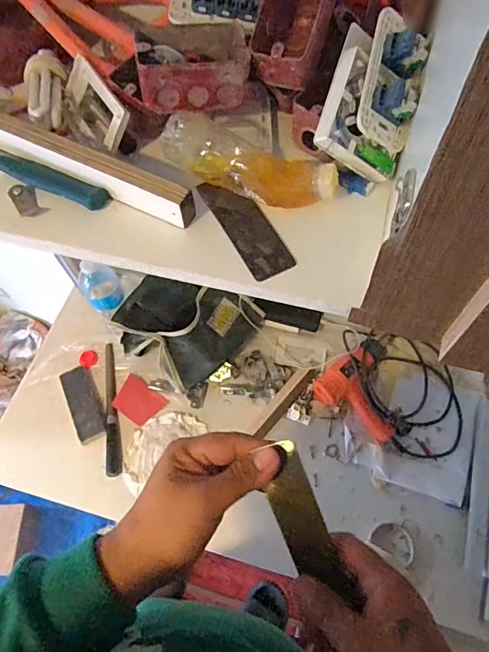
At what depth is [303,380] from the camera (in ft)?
3.185

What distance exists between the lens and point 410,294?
0.338 metres

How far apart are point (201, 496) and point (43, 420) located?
792 millimetres

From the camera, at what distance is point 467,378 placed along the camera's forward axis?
3.228 feet

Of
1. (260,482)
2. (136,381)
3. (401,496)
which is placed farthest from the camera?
(136,381)

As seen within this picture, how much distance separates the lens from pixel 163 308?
0.934 m

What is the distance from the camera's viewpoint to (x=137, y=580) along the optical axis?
0.936ft

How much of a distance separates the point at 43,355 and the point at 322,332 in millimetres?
665

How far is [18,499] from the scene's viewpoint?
1793mm

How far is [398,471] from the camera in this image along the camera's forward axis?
902 millimetres

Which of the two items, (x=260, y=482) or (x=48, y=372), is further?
(x=48, y=372)

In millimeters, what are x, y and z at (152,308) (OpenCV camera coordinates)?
(-195, -37, 932)

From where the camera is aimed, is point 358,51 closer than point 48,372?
Yes

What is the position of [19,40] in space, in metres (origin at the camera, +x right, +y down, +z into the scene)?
(-0.259, -0.329, 0.507)

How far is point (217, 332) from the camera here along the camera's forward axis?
3.188ft

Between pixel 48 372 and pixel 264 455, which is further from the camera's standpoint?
pixel 48 372

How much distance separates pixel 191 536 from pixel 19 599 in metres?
0.111

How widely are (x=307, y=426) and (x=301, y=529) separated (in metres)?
0.635

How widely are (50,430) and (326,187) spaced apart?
82.2 centimetres

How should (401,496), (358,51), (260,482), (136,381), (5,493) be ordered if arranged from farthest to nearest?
(5,493) > (136,381) > (401,496) > (358,51) > (260,482)

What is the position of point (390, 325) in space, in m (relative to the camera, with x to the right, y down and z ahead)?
(0.127, 0.000, 0.383)

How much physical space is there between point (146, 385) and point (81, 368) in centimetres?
16.0

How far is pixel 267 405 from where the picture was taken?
0.957m
